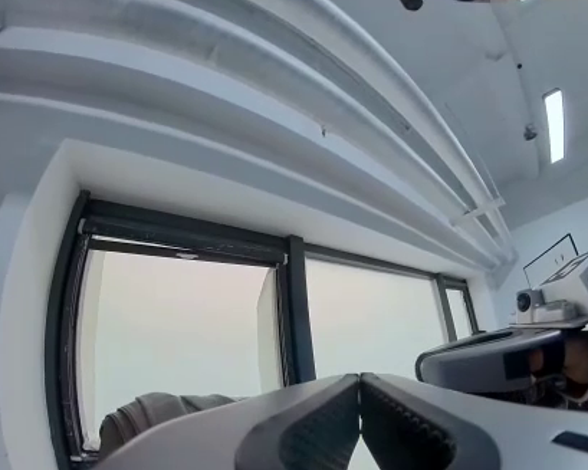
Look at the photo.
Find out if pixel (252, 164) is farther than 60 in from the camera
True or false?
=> False
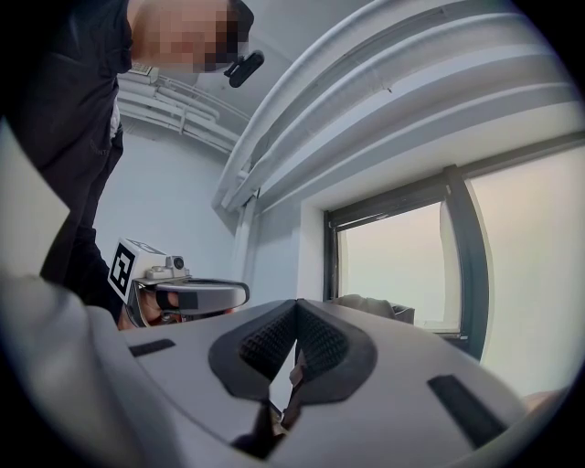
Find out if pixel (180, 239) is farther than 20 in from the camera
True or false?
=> True
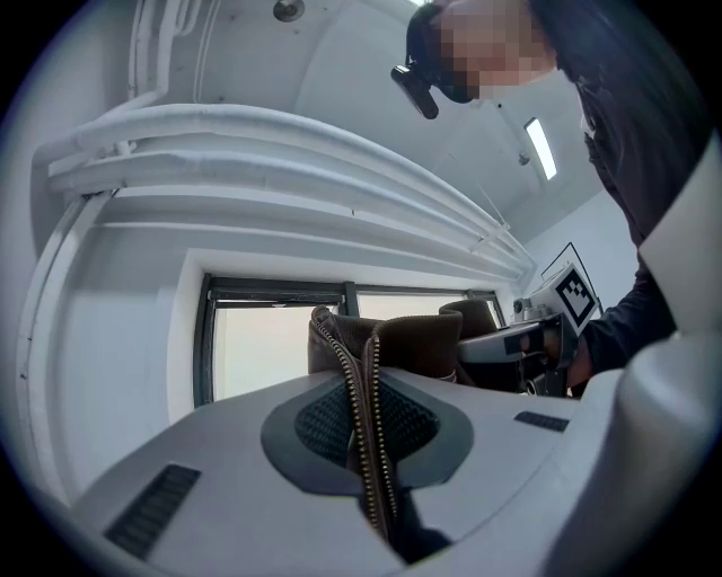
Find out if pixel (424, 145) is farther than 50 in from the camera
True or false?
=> True
